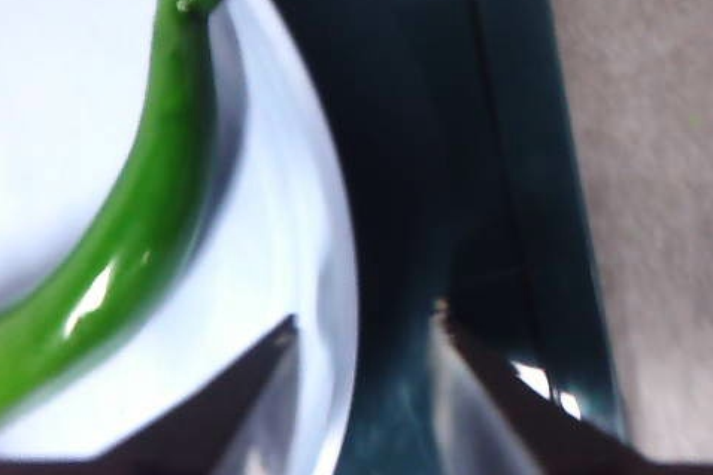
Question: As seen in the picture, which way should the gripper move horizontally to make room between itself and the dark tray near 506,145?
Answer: Left

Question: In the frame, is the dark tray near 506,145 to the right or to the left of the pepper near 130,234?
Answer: Right

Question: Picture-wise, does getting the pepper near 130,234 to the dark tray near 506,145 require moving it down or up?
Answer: Up

